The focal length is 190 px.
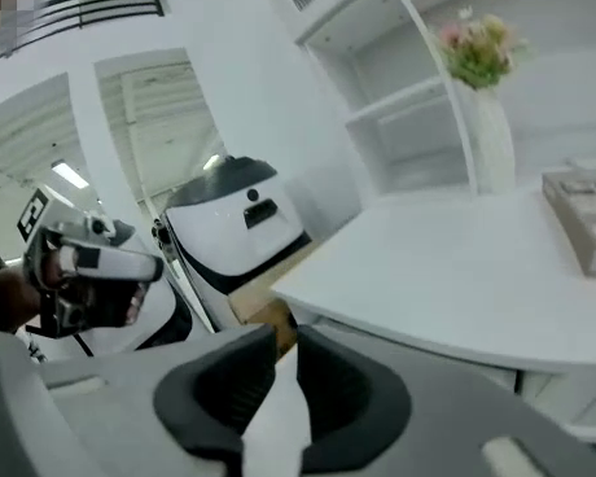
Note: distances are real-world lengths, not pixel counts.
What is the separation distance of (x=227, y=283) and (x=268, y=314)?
0.325 meters

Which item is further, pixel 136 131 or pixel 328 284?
pixel 136 131

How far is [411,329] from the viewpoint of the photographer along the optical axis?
0.181 metres

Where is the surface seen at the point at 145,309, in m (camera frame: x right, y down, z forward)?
(-0.489, 0.237, 0.518)

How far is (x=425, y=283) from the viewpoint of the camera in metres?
0.227

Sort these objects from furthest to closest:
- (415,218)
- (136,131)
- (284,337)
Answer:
(136,131) → (284,337) → (415,218)

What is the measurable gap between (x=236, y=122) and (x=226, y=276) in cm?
106.9

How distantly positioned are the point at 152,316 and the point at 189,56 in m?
1.977

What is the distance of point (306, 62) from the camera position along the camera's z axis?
0.426 m

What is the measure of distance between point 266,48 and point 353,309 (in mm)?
1175

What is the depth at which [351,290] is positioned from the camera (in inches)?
10.87

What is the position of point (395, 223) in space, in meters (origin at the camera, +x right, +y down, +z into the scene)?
(0.215, -0.031, 0.406)

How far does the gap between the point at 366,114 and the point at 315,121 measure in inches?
17.35

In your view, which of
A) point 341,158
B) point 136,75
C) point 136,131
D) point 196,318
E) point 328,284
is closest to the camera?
point 328,284

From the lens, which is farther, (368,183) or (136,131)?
(136,131)

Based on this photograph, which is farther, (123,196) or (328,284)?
(123,196)

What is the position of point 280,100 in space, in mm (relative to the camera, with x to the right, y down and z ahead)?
(-84, -705, 864)

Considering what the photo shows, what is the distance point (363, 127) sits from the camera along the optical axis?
1.774 ft

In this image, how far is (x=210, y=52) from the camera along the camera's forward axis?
0.976 meters

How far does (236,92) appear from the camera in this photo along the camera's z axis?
3.393 feet

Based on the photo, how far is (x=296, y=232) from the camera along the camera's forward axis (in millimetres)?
924

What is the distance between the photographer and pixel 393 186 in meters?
0.645

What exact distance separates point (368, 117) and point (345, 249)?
0.369 metres
